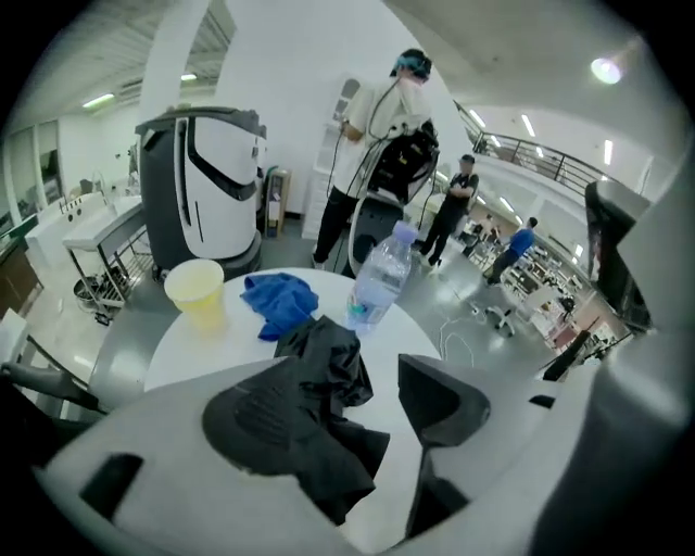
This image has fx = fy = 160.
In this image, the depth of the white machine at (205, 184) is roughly 60.7 centimetres.
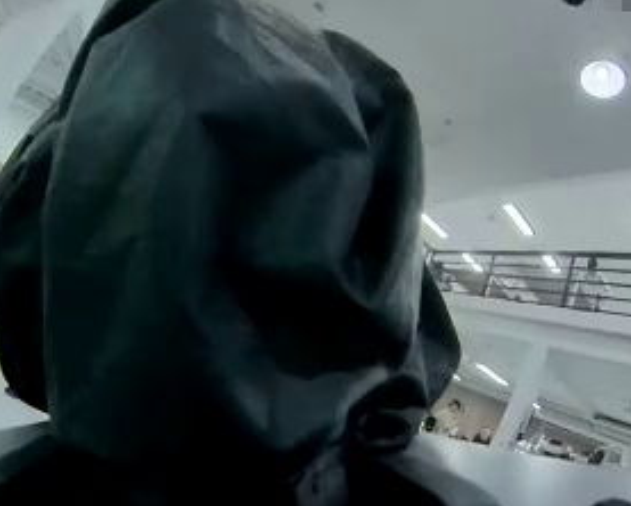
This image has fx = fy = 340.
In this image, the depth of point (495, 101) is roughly 555.4 centimetres.
